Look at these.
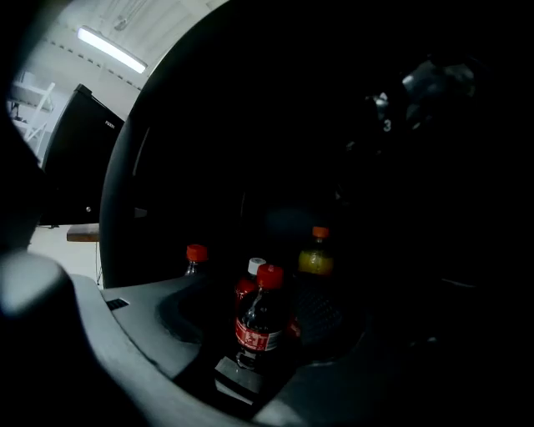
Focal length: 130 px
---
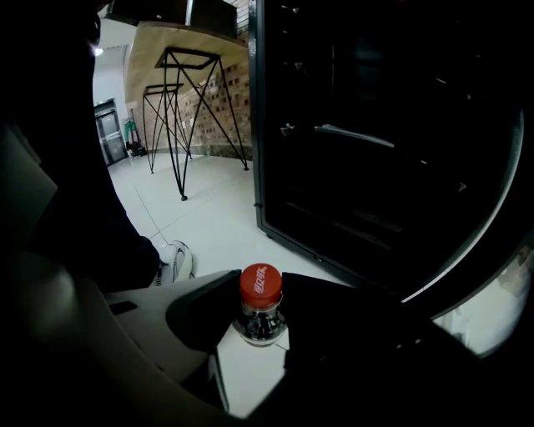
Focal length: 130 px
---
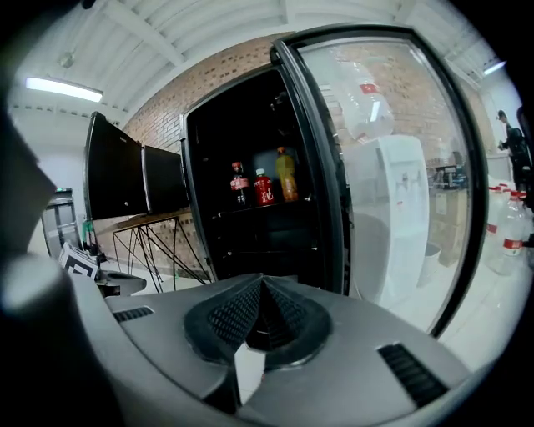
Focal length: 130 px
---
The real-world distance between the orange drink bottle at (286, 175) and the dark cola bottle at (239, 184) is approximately 19 cm.
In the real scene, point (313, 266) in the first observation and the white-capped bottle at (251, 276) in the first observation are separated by 10 cm, point to point.
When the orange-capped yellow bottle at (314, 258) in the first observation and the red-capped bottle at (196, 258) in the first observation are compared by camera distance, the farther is the orange-capped yellow bottle.
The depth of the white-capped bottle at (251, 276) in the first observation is 18 cm.
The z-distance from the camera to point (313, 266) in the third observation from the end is 19 cm.
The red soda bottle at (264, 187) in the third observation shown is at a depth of 46 cm.
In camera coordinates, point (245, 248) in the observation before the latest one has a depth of 33 cm.
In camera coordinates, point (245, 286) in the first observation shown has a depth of 17 cm.
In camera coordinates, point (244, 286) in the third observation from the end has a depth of 17 cm.
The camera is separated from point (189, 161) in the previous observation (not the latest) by 114 cm.
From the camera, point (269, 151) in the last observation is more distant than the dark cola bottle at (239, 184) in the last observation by 14 cm.
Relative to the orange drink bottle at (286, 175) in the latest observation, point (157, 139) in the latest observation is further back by 56 cm.
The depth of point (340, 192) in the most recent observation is 18 cm.
